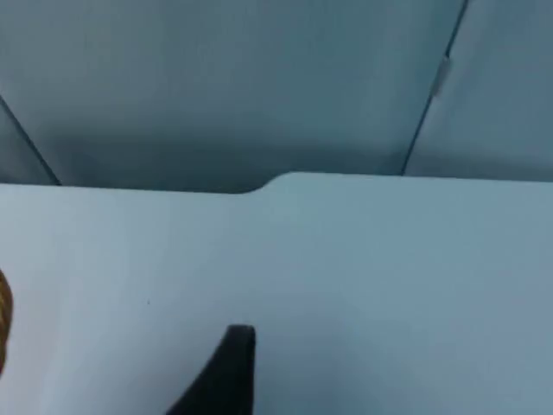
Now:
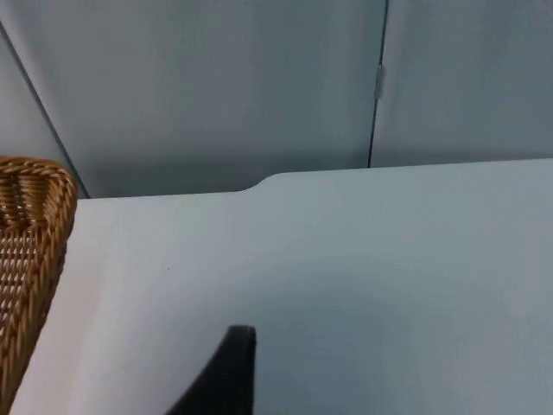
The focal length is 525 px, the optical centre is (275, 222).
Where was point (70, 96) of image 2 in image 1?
[18, 54]
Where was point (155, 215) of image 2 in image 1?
[130, 218]
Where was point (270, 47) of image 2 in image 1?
[300, 21]
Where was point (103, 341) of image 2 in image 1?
[56, 401]
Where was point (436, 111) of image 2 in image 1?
[505, 117]
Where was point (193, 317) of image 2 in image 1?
[171, 377]
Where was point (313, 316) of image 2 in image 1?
[323, 390]
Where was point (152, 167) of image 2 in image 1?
[130, 143]
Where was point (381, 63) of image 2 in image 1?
[448, 55]
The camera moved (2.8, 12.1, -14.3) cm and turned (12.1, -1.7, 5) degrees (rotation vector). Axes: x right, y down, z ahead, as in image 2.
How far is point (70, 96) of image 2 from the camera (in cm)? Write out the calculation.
In image 1: (18, 54)
Lens distortion: small
Without the rotation = (18, 54) rotated by (-12.1, 1.7, -5) degrees = (38, 192)
Parallax in y = 192 - 96 = 96 px
Pixels from centre = 192 - 222 = -30 px
Depth = (focal length * move down - pixels from centre * move ahead) / parallax = (525 * 12.1 - (-30) * (-14.3)) / 96 = (6352.5 - 429) / 96 = 5923.5 / 96 = 61.7 cm
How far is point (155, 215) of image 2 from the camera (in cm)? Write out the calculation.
In image 1: (130, 218)
Lens distortion: small
Without the rotation = (130, 218) rotated by (-12.1, 1.7, -5) degrees = (149, 342)
Parallax in y = 342 - 215 = 127 px
Pixels from centre = 342 - 222 = 120 px
Depth = (focal length * move down - pixels from centre * move ahead) / parallax = (525 * 12.1 - 120 * (-14.3)) / 127 = (6352.5 - (-1716)) / 127 = 8068.5 / 127 = 63.5 cm
